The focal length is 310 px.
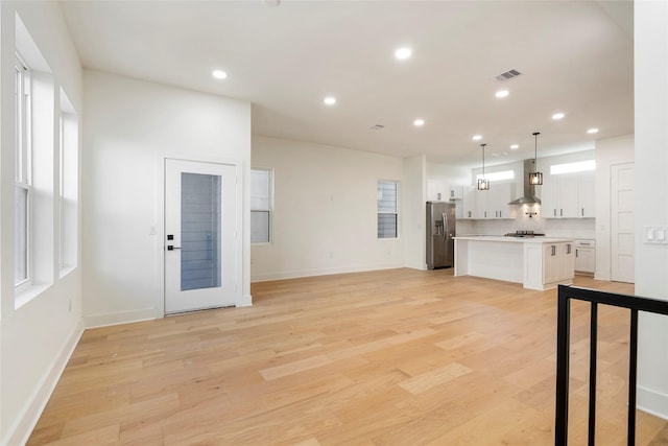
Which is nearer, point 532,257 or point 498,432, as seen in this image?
point 498,432

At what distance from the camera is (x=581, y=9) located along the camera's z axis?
255 centimetres

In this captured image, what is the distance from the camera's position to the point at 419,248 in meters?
8.00

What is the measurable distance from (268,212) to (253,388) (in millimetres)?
4493

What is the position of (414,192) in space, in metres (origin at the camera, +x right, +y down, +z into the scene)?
(2.14, -0.80, 8.10)

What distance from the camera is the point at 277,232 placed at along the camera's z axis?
21.1 feet

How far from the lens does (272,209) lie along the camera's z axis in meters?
6.40

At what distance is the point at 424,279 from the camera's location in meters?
6.49

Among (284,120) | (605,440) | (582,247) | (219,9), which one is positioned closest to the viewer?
(605,440)

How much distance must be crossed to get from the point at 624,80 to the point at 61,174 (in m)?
6.53

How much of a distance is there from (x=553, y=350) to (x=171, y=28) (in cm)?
465

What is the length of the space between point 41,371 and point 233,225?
2.54 metres

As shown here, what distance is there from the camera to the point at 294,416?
1.92m

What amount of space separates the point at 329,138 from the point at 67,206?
15.0 feet

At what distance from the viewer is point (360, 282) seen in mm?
6133

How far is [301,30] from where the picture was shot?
2877mm

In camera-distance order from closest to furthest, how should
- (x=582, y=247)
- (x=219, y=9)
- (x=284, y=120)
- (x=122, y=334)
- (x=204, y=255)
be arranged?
(x=219, y=9), (x=122, y=334), (x=204, y=255), (x=284, y=120), (x=582, y=247)

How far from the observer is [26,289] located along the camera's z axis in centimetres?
217

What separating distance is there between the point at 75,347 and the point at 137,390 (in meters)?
1.30

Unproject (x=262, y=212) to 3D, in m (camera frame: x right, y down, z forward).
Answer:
(-1.49, -0.22, 6.39)

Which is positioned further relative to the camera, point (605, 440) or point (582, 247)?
point (582, 247)

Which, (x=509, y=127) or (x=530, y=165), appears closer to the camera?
(x=509, y=127)

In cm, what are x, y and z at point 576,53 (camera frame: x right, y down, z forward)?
(252, -175, 318)
